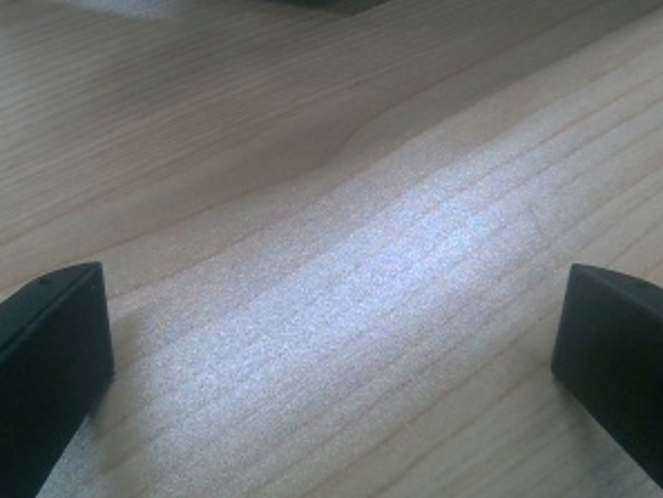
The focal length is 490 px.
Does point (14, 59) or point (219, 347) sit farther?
point (14, 59)

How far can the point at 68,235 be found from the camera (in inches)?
4.48

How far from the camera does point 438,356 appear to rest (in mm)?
106

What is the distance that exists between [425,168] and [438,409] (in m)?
0.06

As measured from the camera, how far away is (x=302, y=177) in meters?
0.13

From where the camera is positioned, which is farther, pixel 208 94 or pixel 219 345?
pixel 208 94

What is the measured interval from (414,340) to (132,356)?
0.06m

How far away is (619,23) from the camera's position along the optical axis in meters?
0.17

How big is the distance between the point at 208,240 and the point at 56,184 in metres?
0.04

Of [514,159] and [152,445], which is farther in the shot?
[514,159]

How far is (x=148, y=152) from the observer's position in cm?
12.8

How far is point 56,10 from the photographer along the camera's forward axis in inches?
6.19

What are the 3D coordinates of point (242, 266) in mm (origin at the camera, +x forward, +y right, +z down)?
(112, -21, 4)

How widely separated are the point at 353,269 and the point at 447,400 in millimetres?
35

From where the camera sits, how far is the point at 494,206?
0.12 meters

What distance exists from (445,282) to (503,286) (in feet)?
0.04

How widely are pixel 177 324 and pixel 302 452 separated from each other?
38 millimetres

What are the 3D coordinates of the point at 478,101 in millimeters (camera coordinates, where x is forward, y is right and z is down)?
(145, 43, -43)

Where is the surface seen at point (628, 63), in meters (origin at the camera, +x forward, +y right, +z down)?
(0.158, 0.091, -0.057)

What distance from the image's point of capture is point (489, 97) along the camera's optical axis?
14.7cm

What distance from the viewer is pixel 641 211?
0.416 ft
